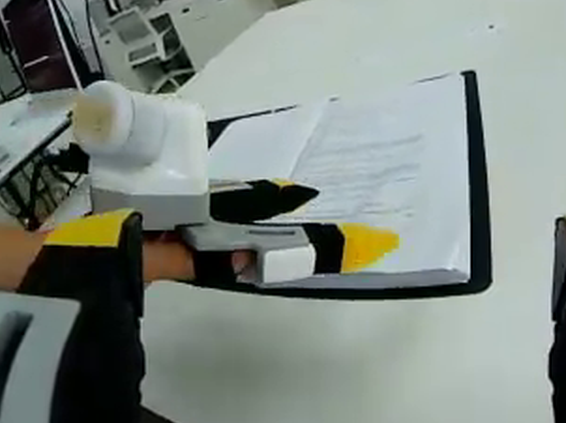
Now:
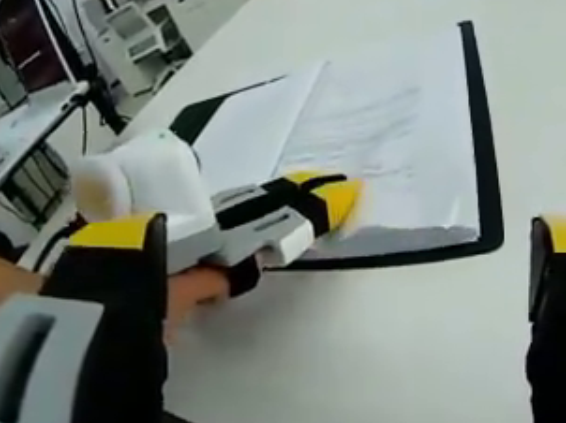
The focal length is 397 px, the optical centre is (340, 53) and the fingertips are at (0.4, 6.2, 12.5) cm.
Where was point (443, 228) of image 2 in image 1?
[444, 269]
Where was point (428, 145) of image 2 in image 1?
[428, 188]
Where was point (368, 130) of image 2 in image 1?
[371, 167]
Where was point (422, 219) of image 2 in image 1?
[420, 259]
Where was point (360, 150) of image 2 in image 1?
[363, 187]
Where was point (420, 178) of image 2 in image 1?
[419, 219]
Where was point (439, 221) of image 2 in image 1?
[439, 263]
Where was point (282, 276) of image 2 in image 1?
[285, 300]
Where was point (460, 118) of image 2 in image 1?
[458, 165]
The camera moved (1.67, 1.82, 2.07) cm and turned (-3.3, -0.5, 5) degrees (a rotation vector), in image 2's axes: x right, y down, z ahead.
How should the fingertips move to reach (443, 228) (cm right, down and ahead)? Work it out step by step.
Match in image 1: (444, 269)
Lens distortion: too large to triangulate
Depth by eye ≈ 22.3 cm
Right of the camera ≈ 6.3 cm
Down from the camera ≈ 10.9 cm
From the fingertips = (right, down, depth) - fingertips = (6.3, 10.9, 22.3) - (0.4, 6.2, 12.5) = (5.9, 4.7, 9.8) cm
Would closing now pinch that exact spot? no
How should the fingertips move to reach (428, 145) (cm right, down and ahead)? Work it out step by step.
Match in image 1: (428, 188)
Lens distortion: too large to triangulate
Depth by eye ≈ 29.8 cm
Right of the camera ≈ 6.8 cm
Down from the camera ≈ 7.2 cm
From the fingertips = (right, down, depth) - fingertips = (6.8, 7.2, 29.8) - (0.4, 6.2, 12.5) = (6.4, 1.0, 17.3) cm
Would closing now pinch that exact spot? no
